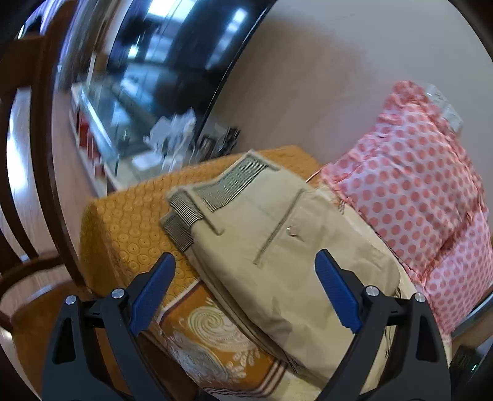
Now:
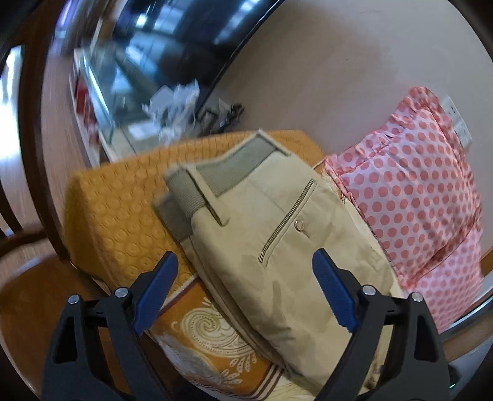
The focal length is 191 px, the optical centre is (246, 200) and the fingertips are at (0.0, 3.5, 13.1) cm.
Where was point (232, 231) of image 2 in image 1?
[228, 239]
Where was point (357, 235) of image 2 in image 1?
[354, 236]
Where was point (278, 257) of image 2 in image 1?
[273, 259]
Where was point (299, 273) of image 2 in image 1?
[296, 274]
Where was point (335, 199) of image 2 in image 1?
[325, 204]
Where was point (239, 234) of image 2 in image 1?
[235, 241]
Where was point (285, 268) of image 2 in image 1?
[281, 269]
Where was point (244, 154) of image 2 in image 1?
[236, 173]
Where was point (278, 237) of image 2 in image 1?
[272, 242]
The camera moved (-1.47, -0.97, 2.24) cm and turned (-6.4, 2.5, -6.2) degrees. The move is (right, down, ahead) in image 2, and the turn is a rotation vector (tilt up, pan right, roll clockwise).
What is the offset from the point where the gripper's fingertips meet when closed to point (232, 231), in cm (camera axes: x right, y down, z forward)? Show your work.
Match in image 1: (228, 239)
Lens distortion: small
Corrected for the turn = (228, 239) rotated by (6.4, -2.5, 6.2) degrees = (217, 215)
Parallax in y = 215 − 231 = -16 px
Pixels from centre = 215 − 200 = 15 px
Depth = (focal length × move down − pixels from centre × move ahead) ÷ parallax = (191 × (-0.97) − 15 × 2.24) ÷ (-16) = (-185.27 − 33.6) ÷ (-16) = -218.87 ÷ (-16) = 13.7 cm
Right of the camera = (x − centre x) × depth ÷ focal length = (232 − 246) × 13.7 ÷ 191 = -1.0 cm
Down from the camera = (y − centre y) × depth ÷ focal length = (231 − 200) × 13.7 ÷ 191 = 2.2 cm
Offset = (right, down, depth) − fingertips = (-1.0, 2.2, 13.7) − (0.0, 3.5, 13.1) = (-1.0, -1.3, 0.6) cm
Is that point where the fingertips would close? maybe
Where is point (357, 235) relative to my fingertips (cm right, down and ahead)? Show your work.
Match in image 1: (354, 236)
Lens distortion: too large to triangulate
Estimated depth ≈ 22.4 cm
Right of the camera ≈ 15.0 cm
Down from the camera ≈ 4.7 cm
Offset = (right, down, depth) − fingertips = (15.0, 4.7, 22.4) − (0.0, 3.5, 13.1) = (15.0, 1.2, 9.3) cm
Is that point where the fingertips would close? no
